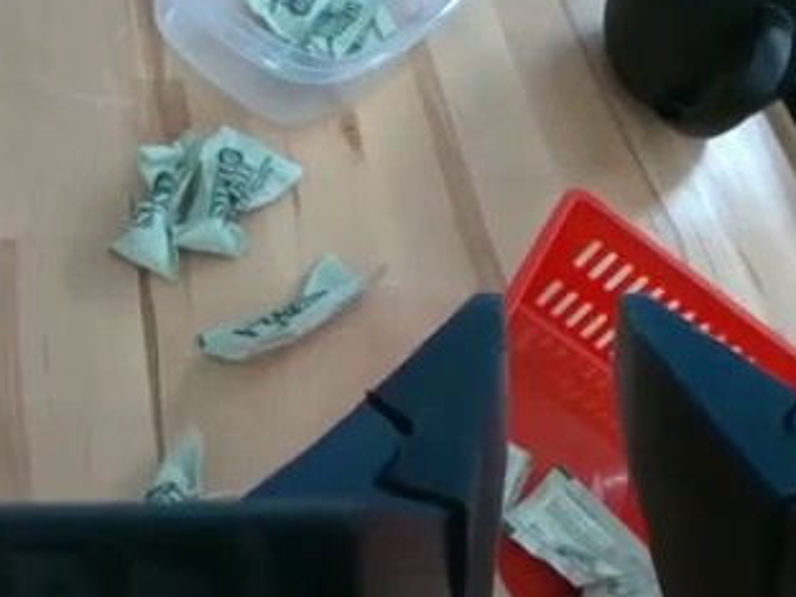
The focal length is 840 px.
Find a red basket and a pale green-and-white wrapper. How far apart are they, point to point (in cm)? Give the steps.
Red basket: pixel (598, 261), depth ≈ 29.5 cm
Pale green-and-white wrapper: pixel (332, 289), depth ≈ 27.6 cm
Offset in the image plane ≈ 9.0 cm
Depth offset = 29.5 − 27.6 = 1.9 cm
Distance = √(offset in the image plane² + depth offset²) = √(9.0² + 1.9²) = 9.2 cm
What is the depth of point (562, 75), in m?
0.41
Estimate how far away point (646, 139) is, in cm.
41.3
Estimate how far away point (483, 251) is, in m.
0.33
